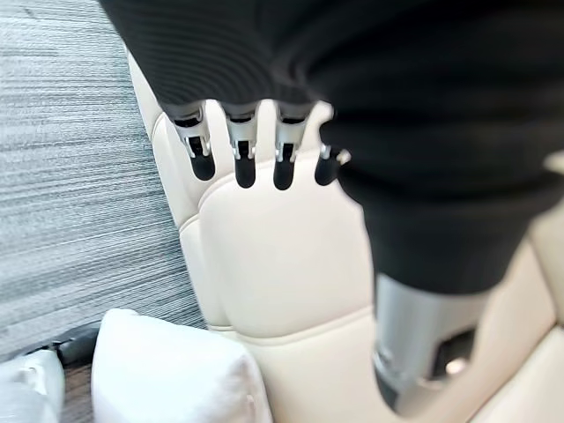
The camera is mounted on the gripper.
how far is the spot at (x=338, y=312) from the spot at (x=337, y=389) in real life
Answer:
8.8 cm
How far off is the spot at (x=151, y=43) from the spot at (x=139, y=264)?
Answer:
61.5 cm
How long would a straight line from the spot at (x=112, y=227) to the spot at (x=87, y=144) be?
Answer:
19.4 cm
Estimate how far from the lens the spot at (x=112, y=227) is.
Answer:
58.6 cm
